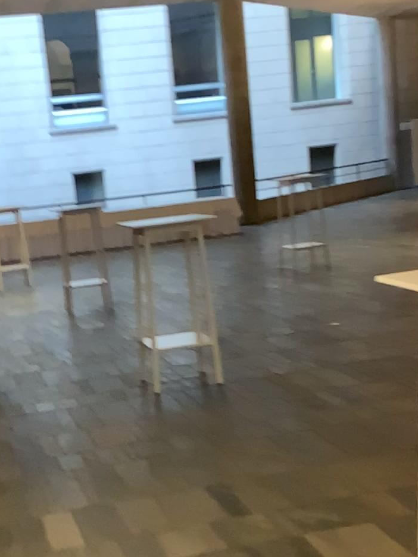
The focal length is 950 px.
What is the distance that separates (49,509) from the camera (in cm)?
441

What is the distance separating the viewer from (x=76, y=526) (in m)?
4.17

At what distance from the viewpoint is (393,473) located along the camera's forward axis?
4453 mm

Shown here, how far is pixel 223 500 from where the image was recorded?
14.2 ft

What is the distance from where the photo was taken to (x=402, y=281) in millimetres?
2738
